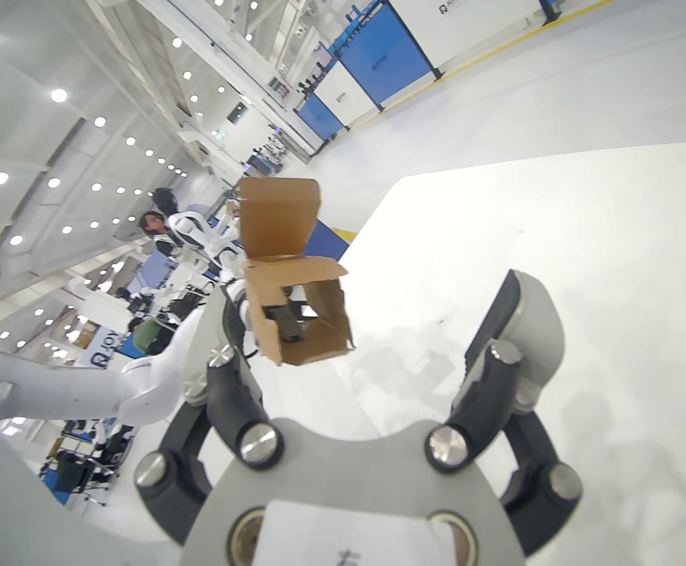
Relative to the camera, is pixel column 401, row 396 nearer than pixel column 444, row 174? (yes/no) yes
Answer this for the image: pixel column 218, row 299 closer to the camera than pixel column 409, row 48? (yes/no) yes
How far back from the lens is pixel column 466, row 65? The range from the camera to pixel column 466, row 65 is 3.041 meters.
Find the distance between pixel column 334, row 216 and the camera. From the lens, pixel column 334, row 216 is about 3.116 meters away.
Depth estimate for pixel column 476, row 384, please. By my estimate, pixel column 476, row 384 is 0.072 meters from the camera.
